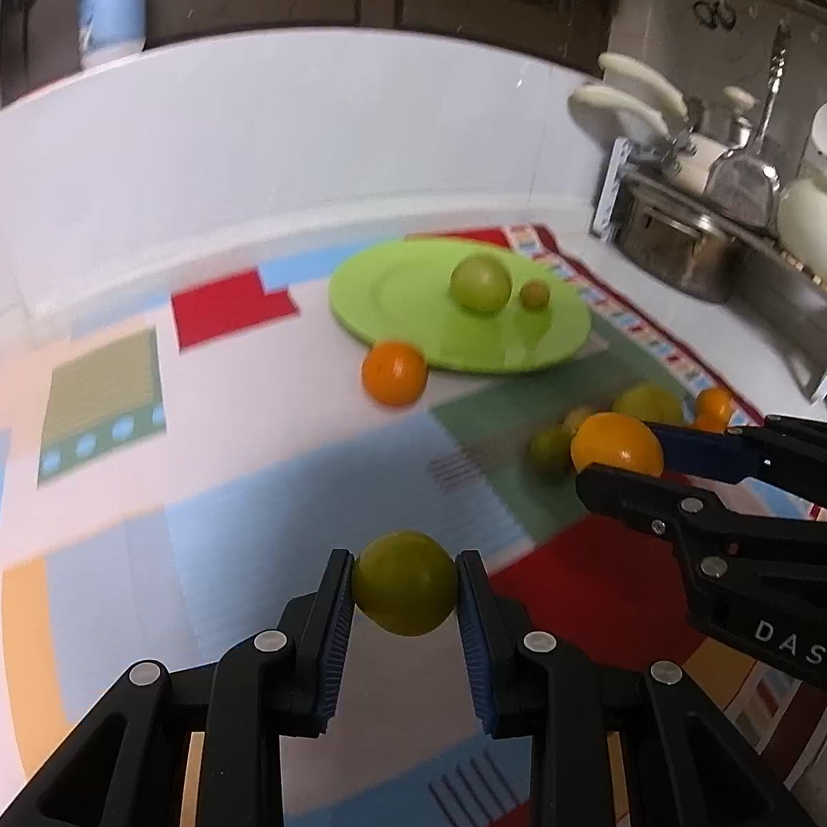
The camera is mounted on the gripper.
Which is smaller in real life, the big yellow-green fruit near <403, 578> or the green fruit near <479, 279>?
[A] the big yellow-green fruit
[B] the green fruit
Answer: [A]
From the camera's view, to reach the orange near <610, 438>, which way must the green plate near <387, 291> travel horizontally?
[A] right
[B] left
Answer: [A]
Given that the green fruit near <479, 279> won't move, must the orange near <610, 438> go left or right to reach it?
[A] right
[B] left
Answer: [B]
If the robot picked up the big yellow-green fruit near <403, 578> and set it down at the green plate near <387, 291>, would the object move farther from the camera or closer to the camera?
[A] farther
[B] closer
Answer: [A]
